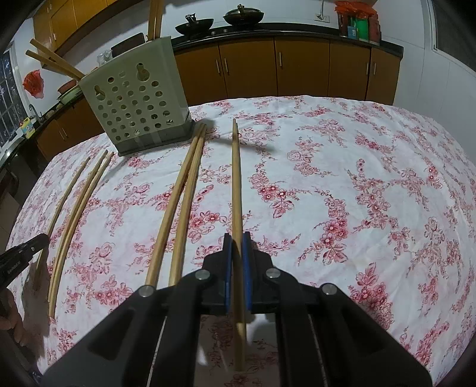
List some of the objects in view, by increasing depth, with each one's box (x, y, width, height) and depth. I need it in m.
- wooden kitchen cabinet: [328, 42, 42, 58], 0.907 m
- wooden kitchen cabinet: [275, 37, 55, 59], 0.987 m
- wooden kitchen cabinet: [219, 38, 58, 61], 1.031 m
- wooden kitchen cabinet: [175, 44, 52, 62], 1.058 m

